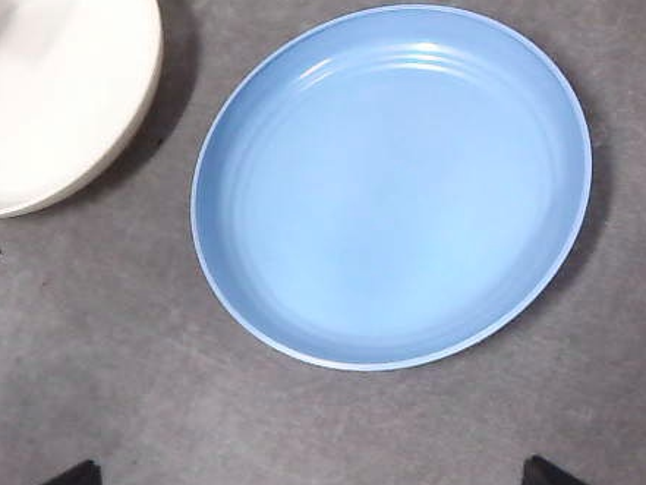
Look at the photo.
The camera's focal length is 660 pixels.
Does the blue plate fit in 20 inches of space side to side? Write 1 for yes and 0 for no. 1
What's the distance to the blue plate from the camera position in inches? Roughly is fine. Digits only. 14
